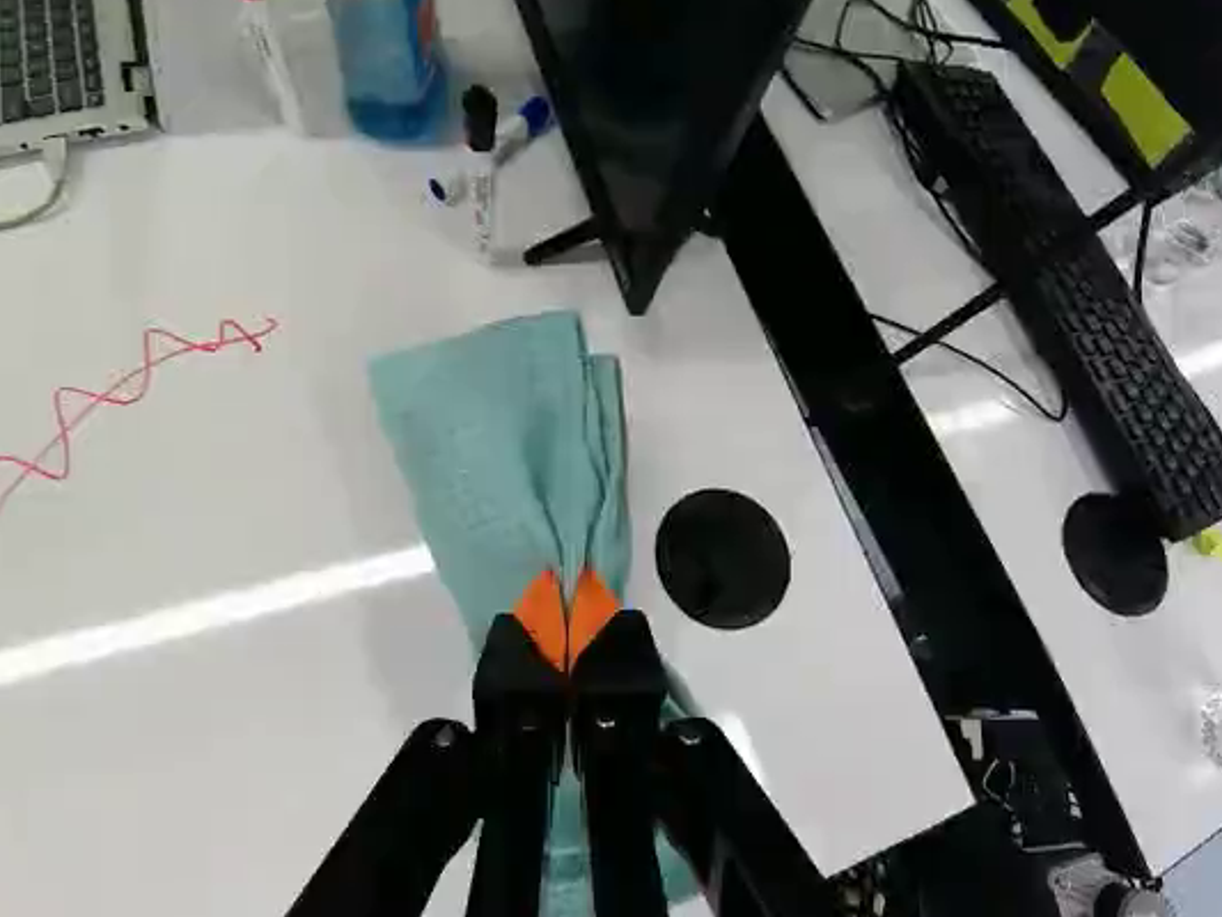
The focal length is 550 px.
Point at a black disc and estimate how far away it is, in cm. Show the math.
Position in the image: (723, 560)
Opposite edges: (722, 489), (722, 629)
Span in pixels = 629 - 489 = 140 px
True span ≈ 9.0 cm
Depth = focal length * true span / span in pixels = 550 * 9.0 / 140 = 35.4 cm
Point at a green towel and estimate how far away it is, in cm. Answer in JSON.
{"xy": [510, 420], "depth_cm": 19.8}
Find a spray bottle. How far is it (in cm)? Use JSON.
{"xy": [388, 58], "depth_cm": 35.0}
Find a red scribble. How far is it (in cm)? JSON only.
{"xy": [69, 416], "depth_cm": 31.9}
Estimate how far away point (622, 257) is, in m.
0.332
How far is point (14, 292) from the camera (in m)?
0.335
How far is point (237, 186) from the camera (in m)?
0.378
